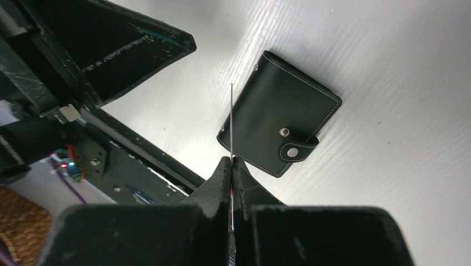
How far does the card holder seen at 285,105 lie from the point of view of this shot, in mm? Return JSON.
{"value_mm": 212}

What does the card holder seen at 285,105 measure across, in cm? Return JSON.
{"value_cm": 8.5}

